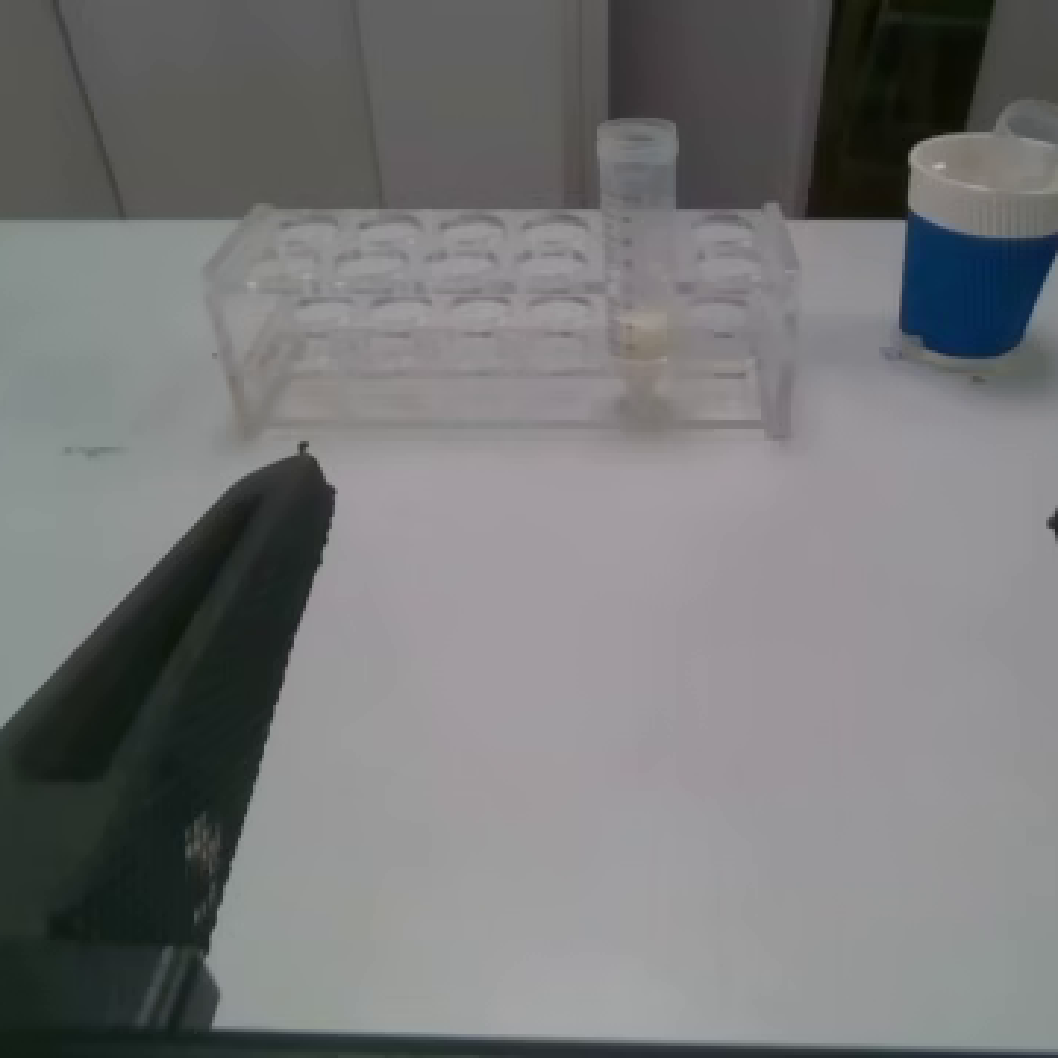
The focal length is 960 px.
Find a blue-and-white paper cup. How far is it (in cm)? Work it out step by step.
Location: (983, 230)
Opposite edges: (989, 359), (1002, 136)
Size in the image = √((1002 − 989)² + (359 − 136)²) = 223 px
Real size ≈ 10.1 cm
Distance = focal length × real size / size in the image = 960 × 10.1 / 223 = 43.5 cm
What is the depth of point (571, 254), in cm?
41.3
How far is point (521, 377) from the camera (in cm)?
42.7
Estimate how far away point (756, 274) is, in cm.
39.5
